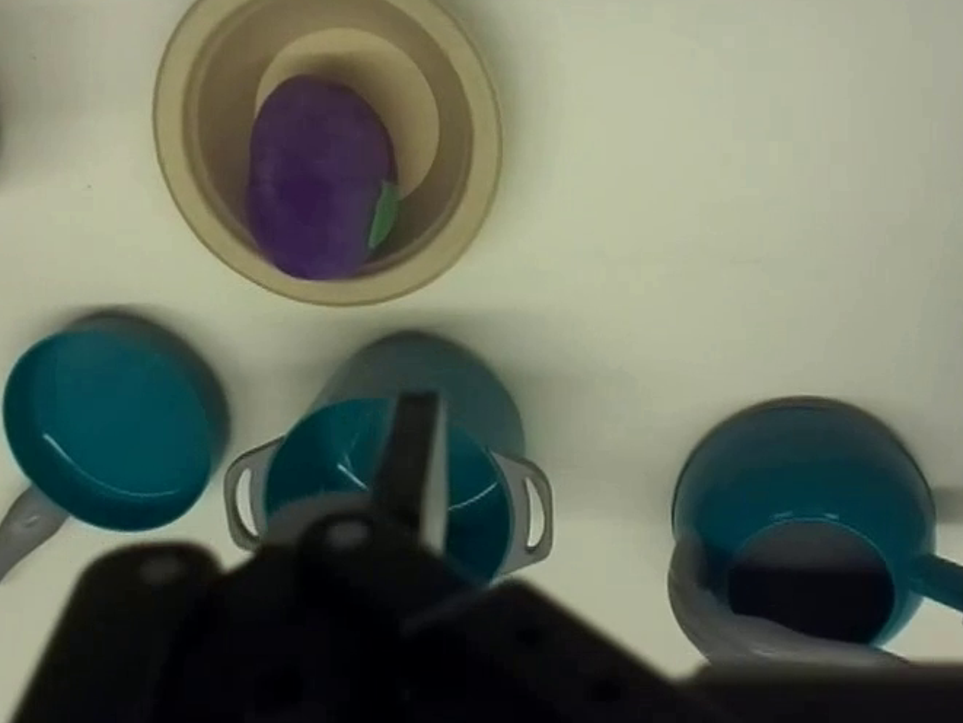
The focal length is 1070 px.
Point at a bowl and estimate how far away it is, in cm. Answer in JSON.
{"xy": [466, 131], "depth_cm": 47.2}
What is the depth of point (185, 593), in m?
0.105
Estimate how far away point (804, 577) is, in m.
0.486
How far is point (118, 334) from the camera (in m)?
0.532
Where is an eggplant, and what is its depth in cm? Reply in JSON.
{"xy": [319, 175], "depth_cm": 44.5}
